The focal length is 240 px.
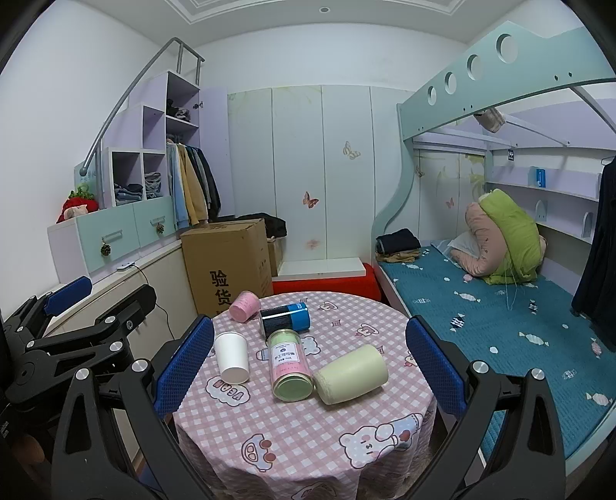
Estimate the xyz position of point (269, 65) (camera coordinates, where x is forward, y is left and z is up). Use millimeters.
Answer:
(1545, 320, 1560)

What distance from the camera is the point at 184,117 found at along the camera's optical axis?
1.444 metres

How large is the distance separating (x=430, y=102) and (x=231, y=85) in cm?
156.8

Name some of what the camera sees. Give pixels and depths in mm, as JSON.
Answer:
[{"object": "cream cup", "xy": [350, 374], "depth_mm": 322}]

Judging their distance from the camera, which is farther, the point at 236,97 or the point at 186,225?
the point at 236,97

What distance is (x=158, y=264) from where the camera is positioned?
3.416 ft

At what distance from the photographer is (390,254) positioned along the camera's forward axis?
167.4 cm

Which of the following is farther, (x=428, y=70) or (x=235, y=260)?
(x=428, y=70)

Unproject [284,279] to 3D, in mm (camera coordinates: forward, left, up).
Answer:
(1667, 161, -206)

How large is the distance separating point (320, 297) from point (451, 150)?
5.957 feet

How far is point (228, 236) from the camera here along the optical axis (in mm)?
1201

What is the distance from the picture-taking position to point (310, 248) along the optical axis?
77.61 inches

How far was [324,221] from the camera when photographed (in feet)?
6.257

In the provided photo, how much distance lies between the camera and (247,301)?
60.4 centimetres

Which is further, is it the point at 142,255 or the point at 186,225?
the point at 186,225

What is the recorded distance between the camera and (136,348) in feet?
2.575

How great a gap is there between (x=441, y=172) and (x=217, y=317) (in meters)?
1.970

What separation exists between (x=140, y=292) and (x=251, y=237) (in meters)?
1.145
